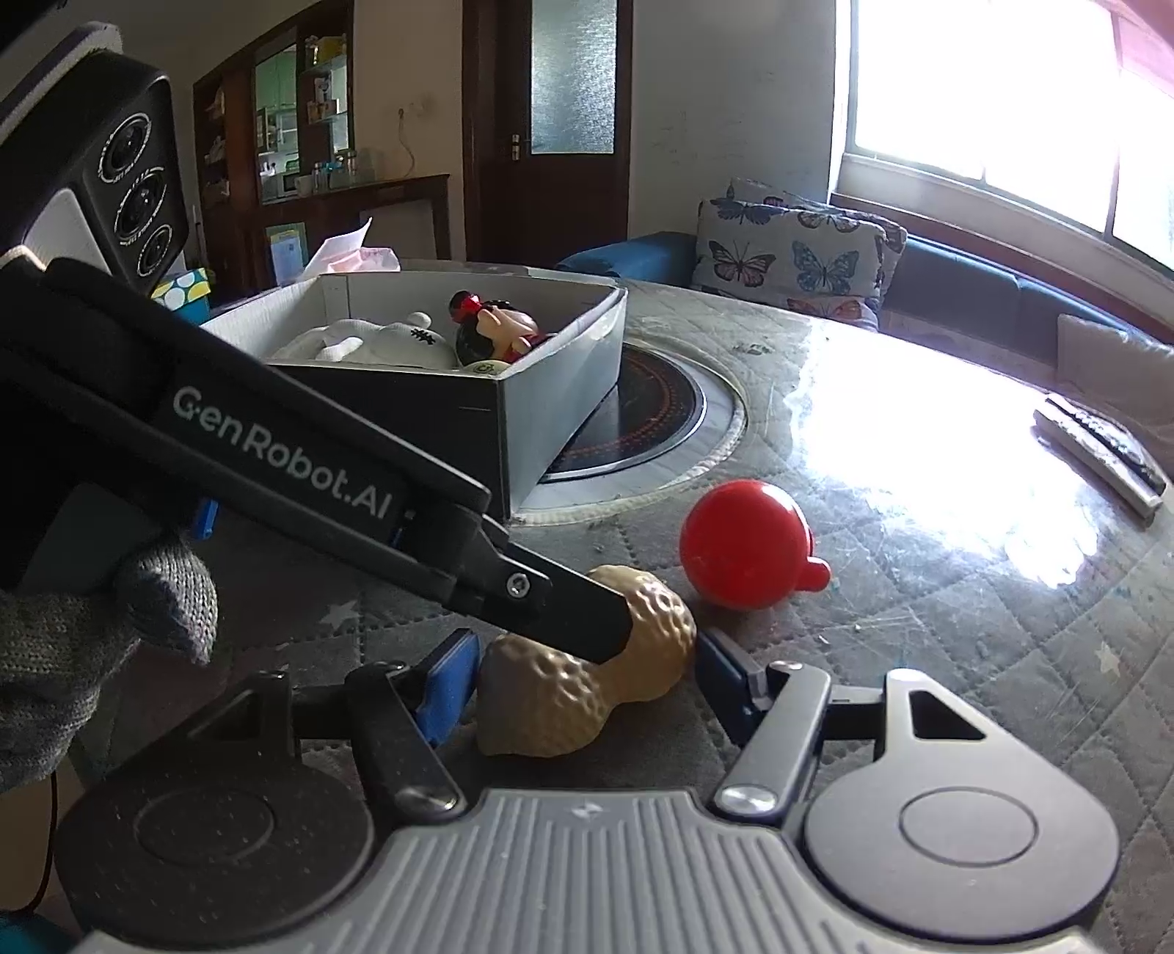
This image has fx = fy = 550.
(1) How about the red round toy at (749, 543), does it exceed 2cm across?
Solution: Yes
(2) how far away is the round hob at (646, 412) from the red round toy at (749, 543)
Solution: 18.1cm
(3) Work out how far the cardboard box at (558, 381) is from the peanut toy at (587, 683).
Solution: 16.5cm
